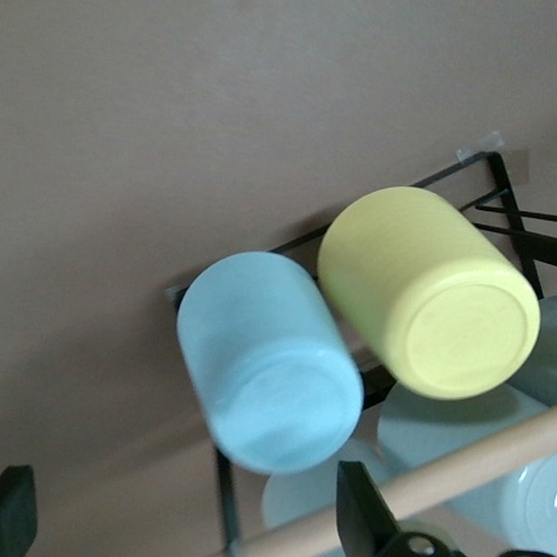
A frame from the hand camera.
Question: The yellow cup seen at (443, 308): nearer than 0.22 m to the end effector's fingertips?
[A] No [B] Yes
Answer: B

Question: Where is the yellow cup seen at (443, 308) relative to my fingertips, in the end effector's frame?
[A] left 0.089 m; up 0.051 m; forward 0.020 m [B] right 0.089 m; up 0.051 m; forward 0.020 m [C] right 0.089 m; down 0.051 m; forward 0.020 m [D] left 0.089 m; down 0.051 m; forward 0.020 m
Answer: B

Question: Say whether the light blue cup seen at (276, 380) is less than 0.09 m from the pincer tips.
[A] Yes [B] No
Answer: A

